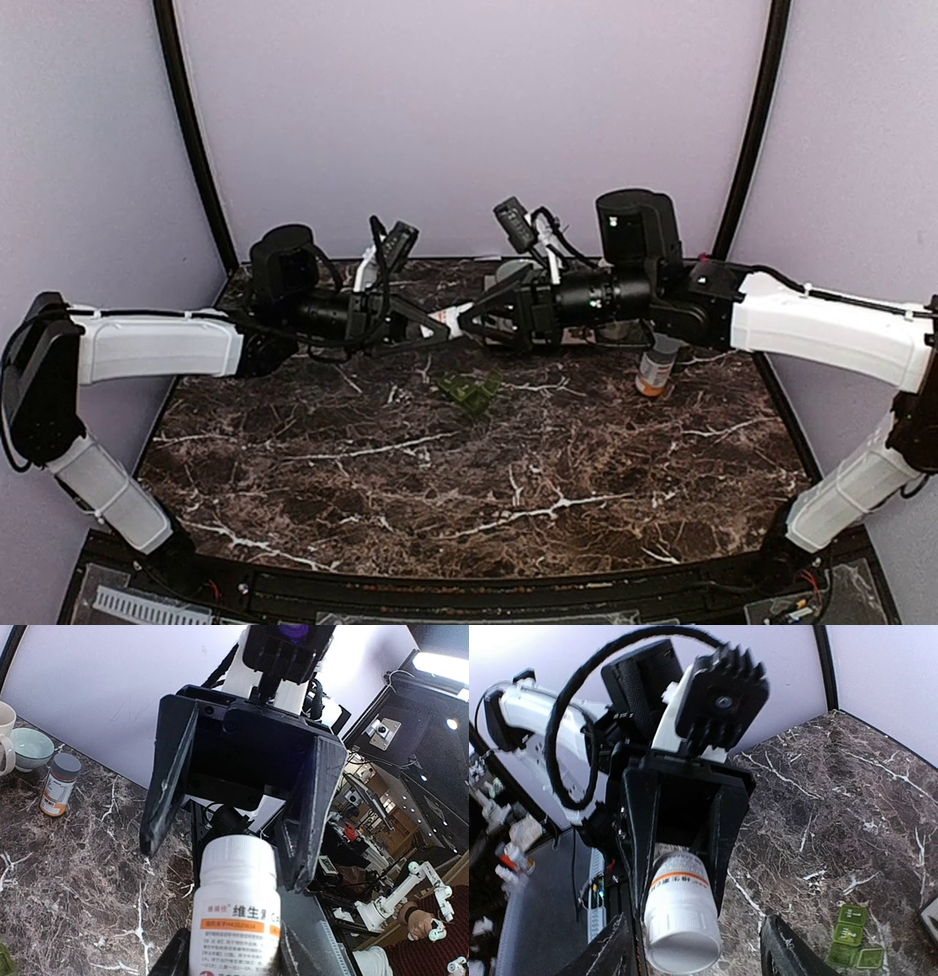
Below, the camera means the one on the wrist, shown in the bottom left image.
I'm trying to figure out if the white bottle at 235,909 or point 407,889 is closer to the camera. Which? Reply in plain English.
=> When the white bottle at 235,909 and point 407,889 are compared by distance to the camera, the closer is the white bottle at 235,909.
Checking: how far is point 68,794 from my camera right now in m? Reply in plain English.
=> The depth of point 68,794 is 0.372 m.
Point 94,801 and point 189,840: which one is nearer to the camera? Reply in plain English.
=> In the depth comparison of point 94,801 and point 189,840, the closer one is point 94,801.
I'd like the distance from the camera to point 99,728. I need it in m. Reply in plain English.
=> Measured from the camera, point 99,728 is 0.621 m away.
